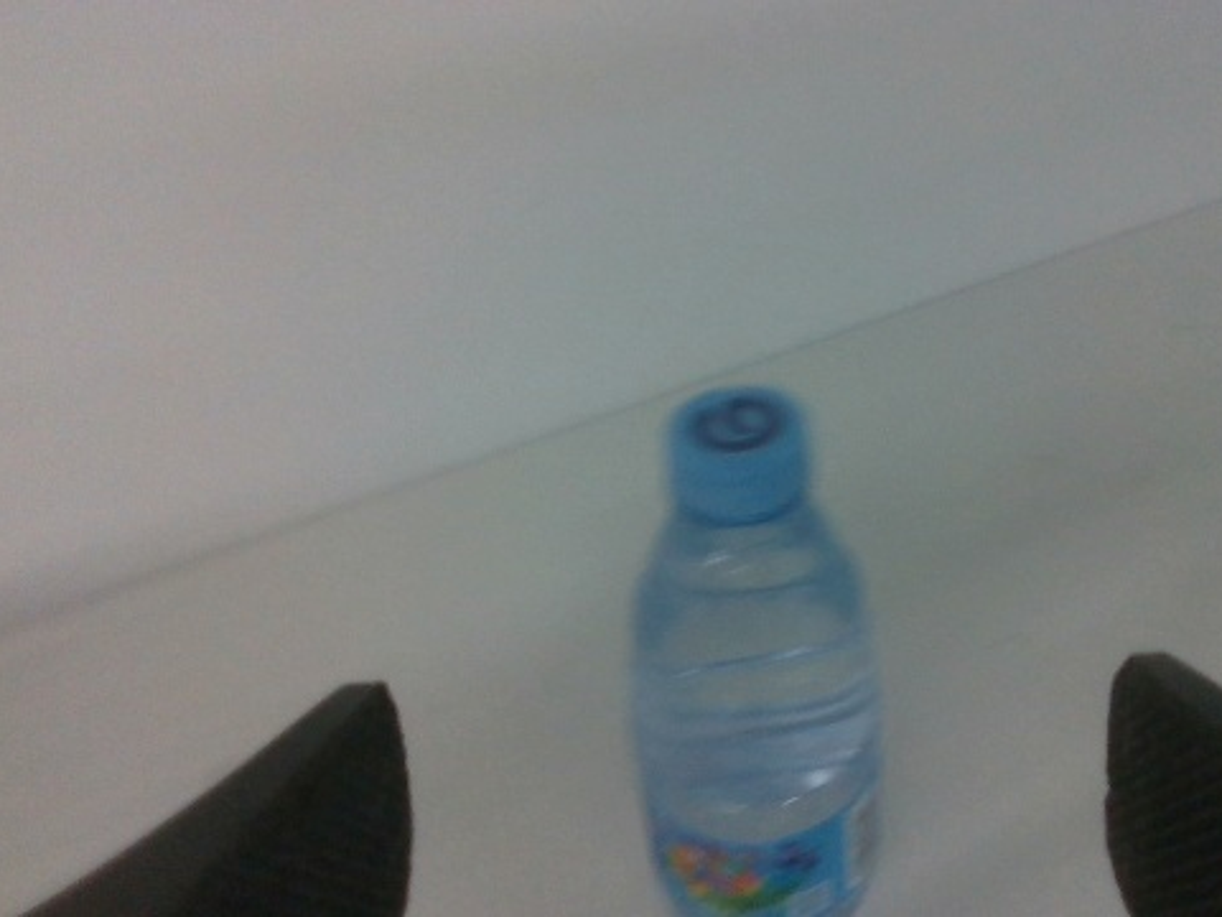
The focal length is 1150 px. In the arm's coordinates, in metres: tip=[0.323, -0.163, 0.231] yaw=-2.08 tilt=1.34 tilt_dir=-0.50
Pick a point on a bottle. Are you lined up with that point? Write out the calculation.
Bottle: at (754, 701)
Going straight down, the gripper lands: below the picture
Gap right in the picture ≈ -0.002 m
Gap up in the picture ≈ 0.114 m
Picture right, in the arm's axes = (cos(yaw), sin(yaw)) = (cos(-2.08), sin(-2.08)) = (-0.487, -0.873)
Picture up, in the arm's axes = (-sin(yaw), cos(yaw)) = (0.873, -0.487)
Move = gap right × picture right + gap up × picture up = -0.002 × (-0.487, -0.873) + 0.114 × (0.873, -0.487) = (0.100, -0.054) m
Target = tip + move = (0.323, -0.163) + (0.100, -0.054) = (0.423, -0.217) m
Distance to move = √(0.100² + (-0.054)²) = 0.114 m
Lined up (within 0.02 m)? 0.114 ≥ 0.02, so no
